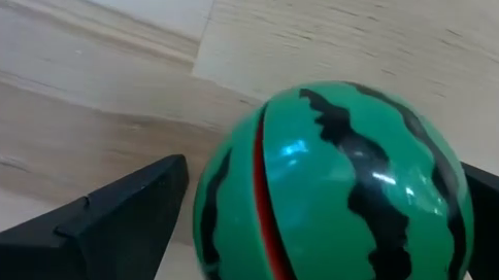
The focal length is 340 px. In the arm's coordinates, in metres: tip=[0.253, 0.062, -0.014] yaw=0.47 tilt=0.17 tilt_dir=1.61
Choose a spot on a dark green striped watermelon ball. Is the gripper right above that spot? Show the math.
Dark green striped watermelon ball: pixel (333, 198)
Going straight down, the gripper lands at: (315, 172)
Offset right in the picture ≈ -0.004 m
Offset up in the picture ≈ 0.012 m, ignoring height (the point only appears below the landing spot because of the viewpoint)
Picture right, in the arm's axes = (cos(yaw), sin(yaw)) = (cos(0.47), sin(0.47)) = (0.892, 0.453)
Picture up, in the arm's axes = (-sin(yaw), cos(yaw)) = (-0.453, 0.892)
Move = offset right × picture right + offset up × picture up = -0.004 × (0.892, 0.453) + 0.012 × (-0.453, 0.892) = (-0.009, 0.009) m
Target = tip + move = (0.253, 0.062) + (-0.009, 0.009) = (0.244, 0.071) m
Length of the move = √((-0.009)² + 0.009²) = 0.013 m
Lined up (within 0.02 m)? 0.013 < 0.02, so yes
